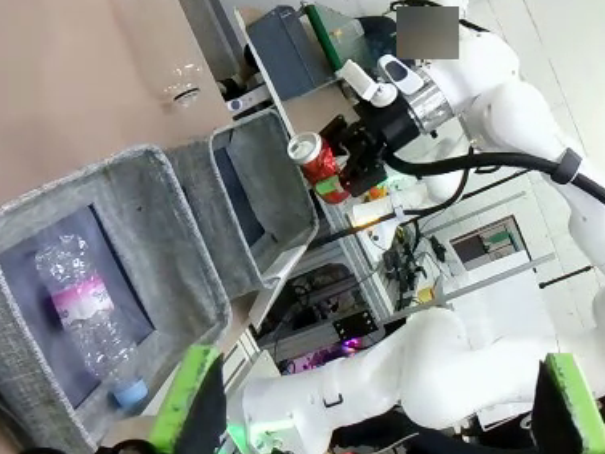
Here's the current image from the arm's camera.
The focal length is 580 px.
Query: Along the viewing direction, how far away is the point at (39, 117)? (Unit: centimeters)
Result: 65.1 centimeters
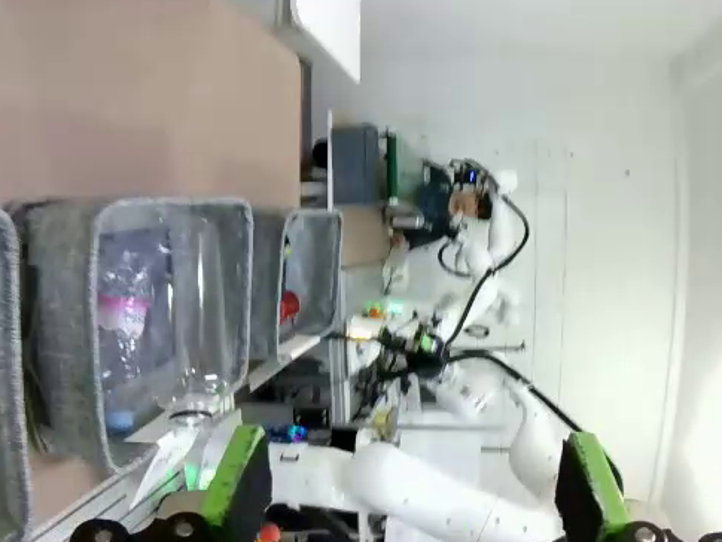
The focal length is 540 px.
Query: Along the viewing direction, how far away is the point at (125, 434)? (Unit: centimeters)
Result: 51.1 centimeters
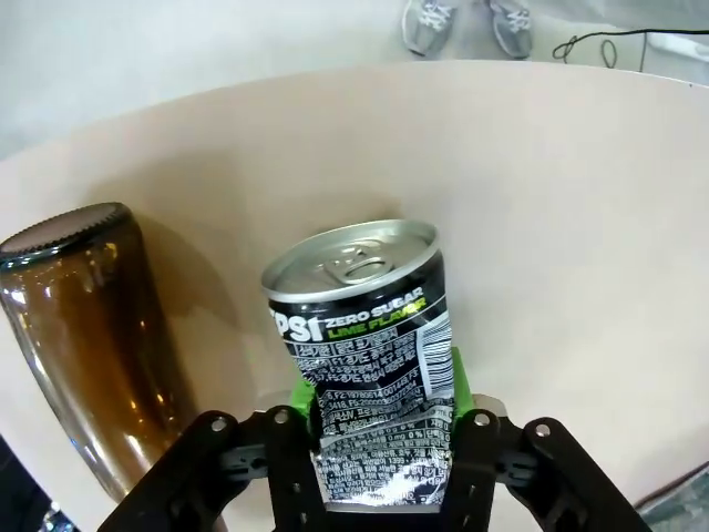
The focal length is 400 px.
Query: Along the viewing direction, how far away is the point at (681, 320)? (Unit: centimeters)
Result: 16.4 centimeters
